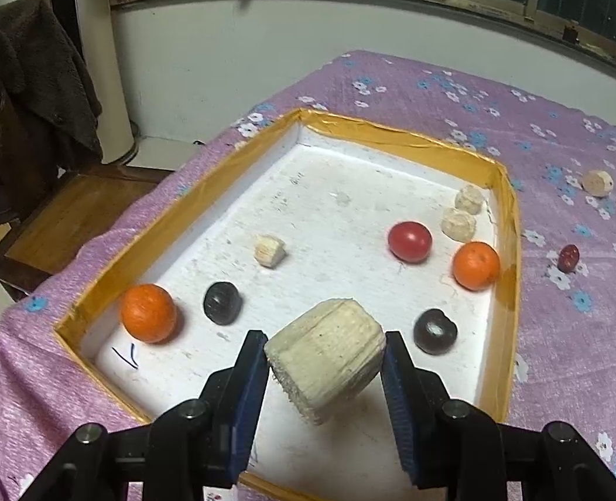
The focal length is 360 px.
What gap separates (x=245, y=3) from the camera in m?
1.22

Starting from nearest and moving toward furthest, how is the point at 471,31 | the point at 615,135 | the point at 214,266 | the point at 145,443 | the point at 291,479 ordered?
1. the point at 145,443
2. the point at 291,479
3. the point at 214,266
4. the point at 615,135
5. the point at 471,31

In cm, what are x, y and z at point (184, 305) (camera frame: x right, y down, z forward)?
(-7.9, 3.5, 22.1)

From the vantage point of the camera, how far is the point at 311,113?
1.129 ft

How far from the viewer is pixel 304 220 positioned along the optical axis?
282 millimetres

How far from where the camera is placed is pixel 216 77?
4.914ft

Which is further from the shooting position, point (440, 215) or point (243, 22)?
point (243, 22)

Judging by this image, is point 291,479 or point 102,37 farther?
point 102,37

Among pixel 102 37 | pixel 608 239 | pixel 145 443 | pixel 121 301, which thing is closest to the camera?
pixel 145 443

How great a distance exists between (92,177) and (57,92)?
0.25m

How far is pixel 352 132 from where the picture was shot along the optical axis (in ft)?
1.12

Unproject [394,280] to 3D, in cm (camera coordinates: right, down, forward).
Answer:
(5.9, 2.0, 24.2)

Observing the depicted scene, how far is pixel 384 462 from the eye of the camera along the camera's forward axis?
0.15 m

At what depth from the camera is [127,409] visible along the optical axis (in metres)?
0.13

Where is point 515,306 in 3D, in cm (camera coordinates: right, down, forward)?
(11.8, 3.2, 18.0)

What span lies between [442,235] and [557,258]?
11.2 cm

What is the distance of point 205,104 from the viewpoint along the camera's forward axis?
1624mm

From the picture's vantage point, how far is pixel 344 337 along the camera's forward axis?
101 mm

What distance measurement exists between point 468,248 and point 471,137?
254mm

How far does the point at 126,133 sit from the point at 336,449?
77.54 inches

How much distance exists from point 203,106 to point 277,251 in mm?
1650

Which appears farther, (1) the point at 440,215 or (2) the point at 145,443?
(1) the point at 440,215

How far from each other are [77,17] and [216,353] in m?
1.67
